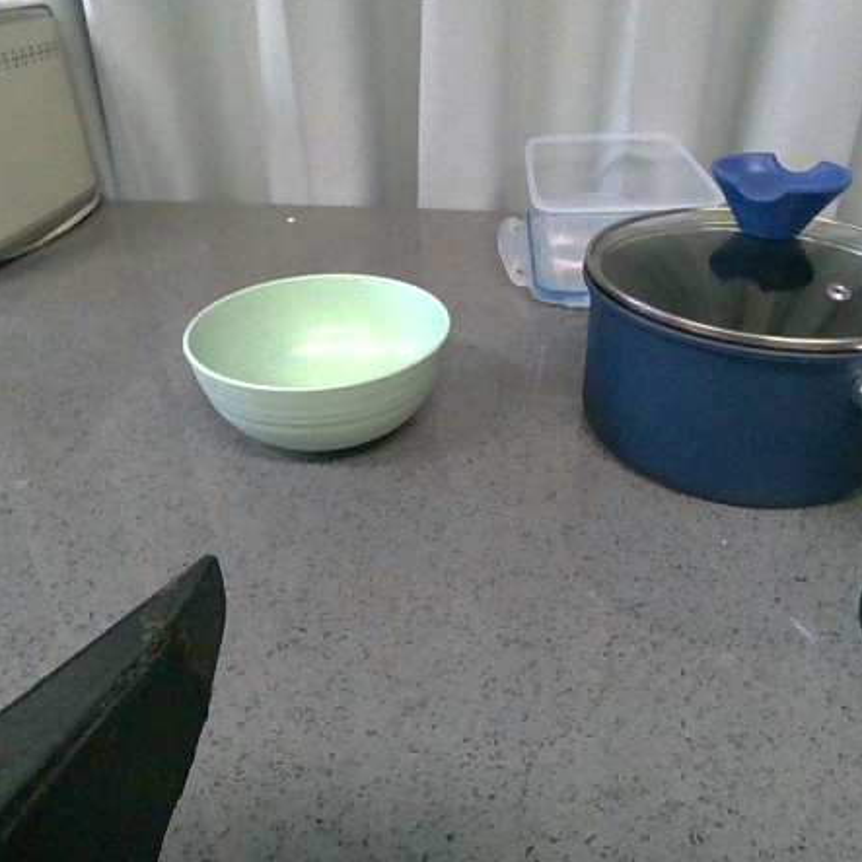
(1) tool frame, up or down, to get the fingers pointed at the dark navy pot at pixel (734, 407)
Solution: down
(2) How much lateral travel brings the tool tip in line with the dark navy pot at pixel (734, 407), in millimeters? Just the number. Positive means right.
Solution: 103
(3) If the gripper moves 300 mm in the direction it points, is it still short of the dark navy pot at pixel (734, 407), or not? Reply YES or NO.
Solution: NO
